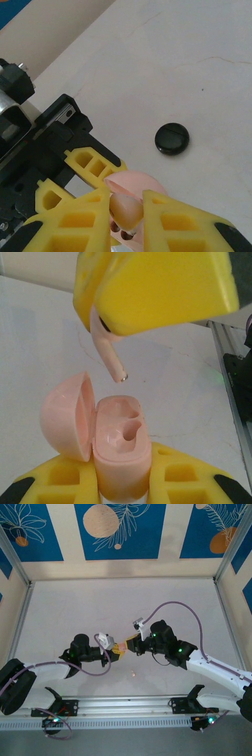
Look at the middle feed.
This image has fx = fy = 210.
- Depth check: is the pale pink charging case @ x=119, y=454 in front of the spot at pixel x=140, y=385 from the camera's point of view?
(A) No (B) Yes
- B
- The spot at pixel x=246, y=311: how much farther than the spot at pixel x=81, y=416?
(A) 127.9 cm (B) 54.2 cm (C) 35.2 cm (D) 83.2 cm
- B
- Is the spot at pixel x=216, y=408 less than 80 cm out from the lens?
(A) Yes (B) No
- A
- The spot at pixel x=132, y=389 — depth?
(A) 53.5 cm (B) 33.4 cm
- B
